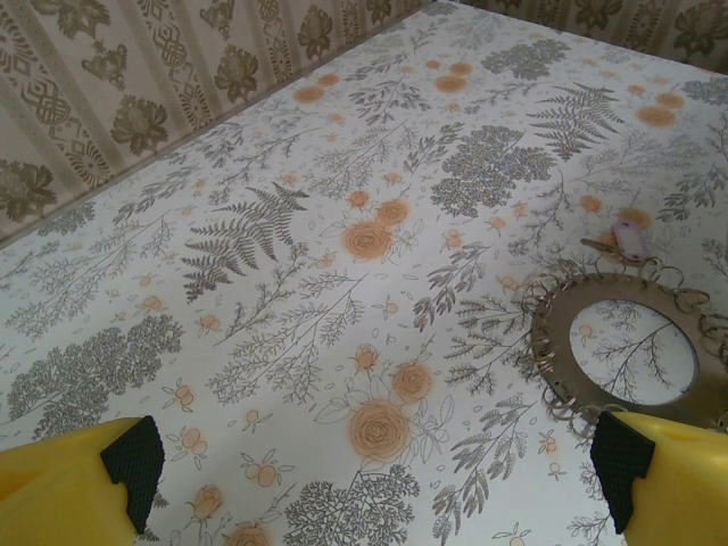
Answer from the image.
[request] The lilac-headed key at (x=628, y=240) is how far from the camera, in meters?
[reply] 0.386
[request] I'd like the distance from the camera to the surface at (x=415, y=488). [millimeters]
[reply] 274
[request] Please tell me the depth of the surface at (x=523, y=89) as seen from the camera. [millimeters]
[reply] 544
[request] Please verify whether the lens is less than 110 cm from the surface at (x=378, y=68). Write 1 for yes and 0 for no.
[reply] 1
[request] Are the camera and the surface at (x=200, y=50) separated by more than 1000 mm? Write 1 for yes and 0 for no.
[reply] 0
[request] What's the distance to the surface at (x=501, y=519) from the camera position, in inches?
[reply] 10.3
